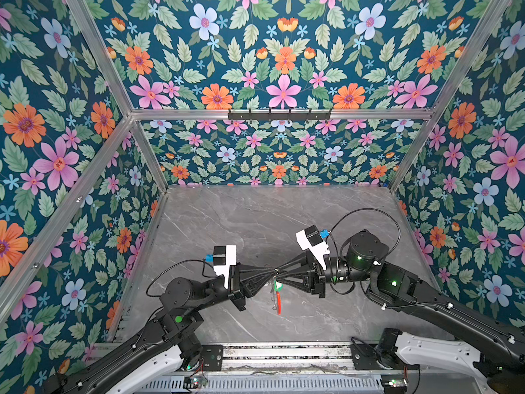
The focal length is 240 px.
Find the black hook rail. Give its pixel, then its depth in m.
(310, 116), 0.932 m
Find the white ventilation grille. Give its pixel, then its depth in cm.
(337, 384), 71.6 cm
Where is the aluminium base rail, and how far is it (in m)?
(257, 358), 0.769 m
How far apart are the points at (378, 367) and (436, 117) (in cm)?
93.1
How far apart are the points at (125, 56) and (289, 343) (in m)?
1.097
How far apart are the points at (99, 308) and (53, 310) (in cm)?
18.5
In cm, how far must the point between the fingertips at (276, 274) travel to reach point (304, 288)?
6.9
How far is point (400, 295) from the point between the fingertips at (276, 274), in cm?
24.9
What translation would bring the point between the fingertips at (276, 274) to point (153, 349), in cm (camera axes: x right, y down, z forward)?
-25.1, 13.7, -5.5
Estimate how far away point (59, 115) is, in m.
0.657
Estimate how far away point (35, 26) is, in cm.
59.1
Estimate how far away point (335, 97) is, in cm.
91.6
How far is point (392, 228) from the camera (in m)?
1.076
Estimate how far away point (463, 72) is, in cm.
82.0
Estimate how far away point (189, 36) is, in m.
0.753
